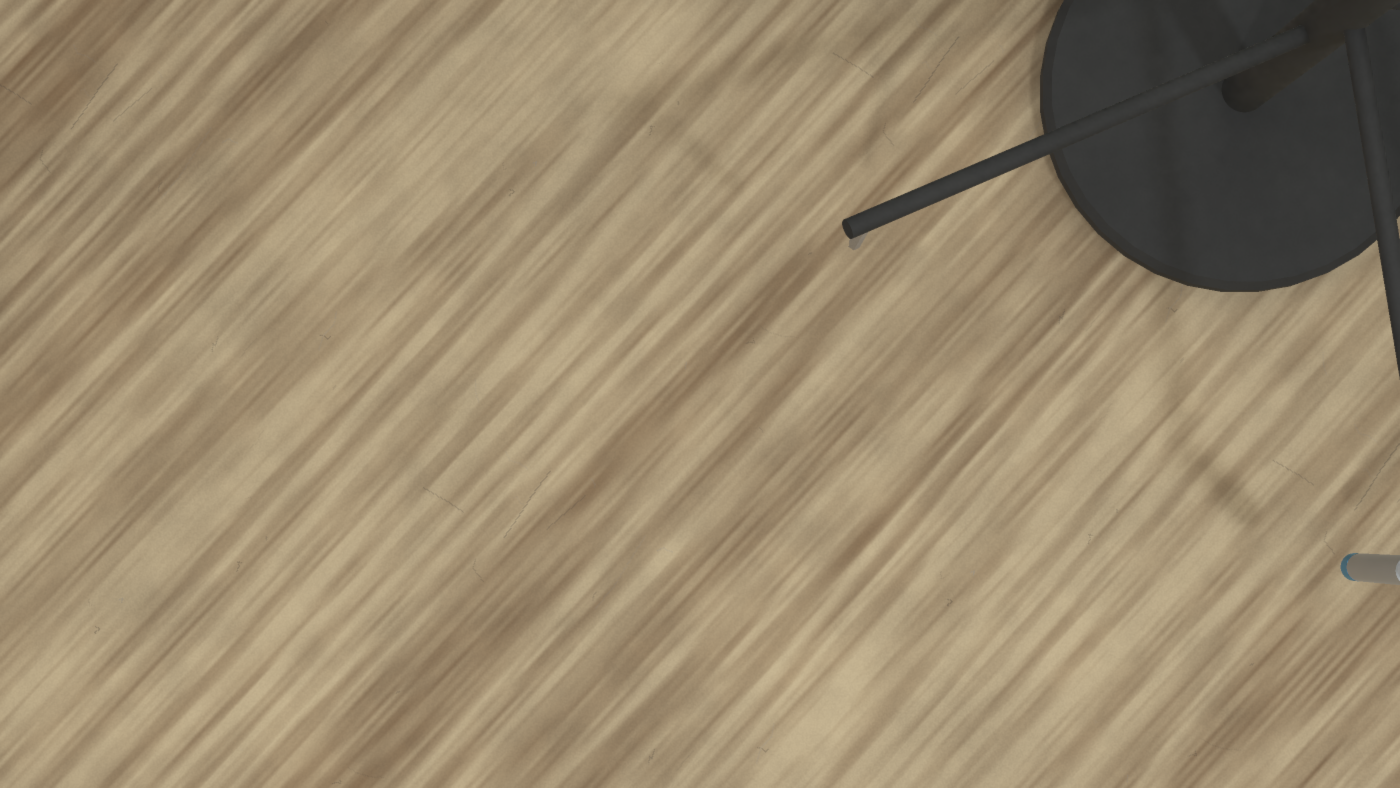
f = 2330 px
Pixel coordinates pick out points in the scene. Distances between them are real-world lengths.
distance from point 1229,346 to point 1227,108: 0.090 m
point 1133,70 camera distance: 0.884 m
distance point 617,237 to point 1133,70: 0.206 m
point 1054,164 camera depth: 0.890 m
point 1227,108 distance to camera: 0.883 m
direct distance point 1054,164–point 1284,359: 0.115 m
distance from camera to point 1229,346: 0.892 m
